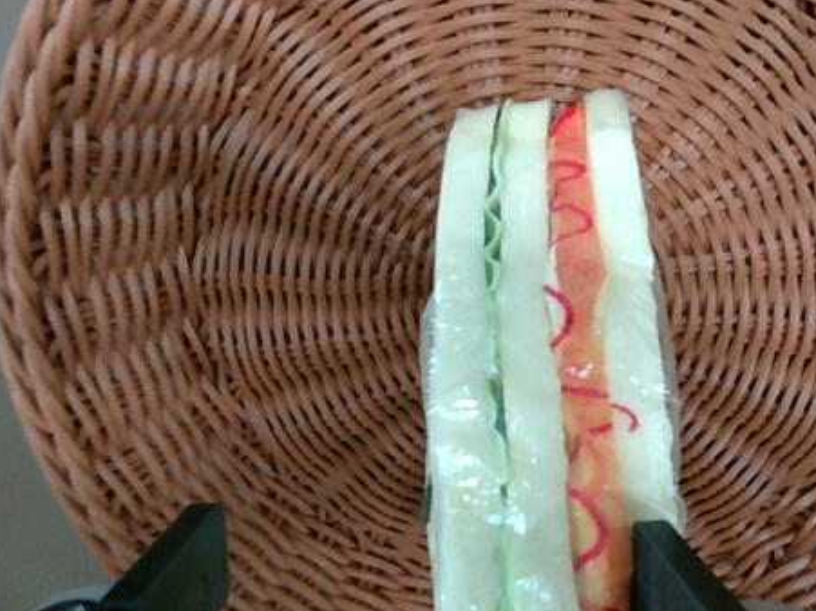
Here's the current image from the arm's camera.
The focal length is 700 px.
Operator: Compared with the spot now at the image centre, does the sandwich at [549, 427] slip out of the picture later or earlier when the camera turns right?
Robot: later
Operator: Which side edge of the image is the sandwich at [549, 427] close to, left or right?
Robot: right
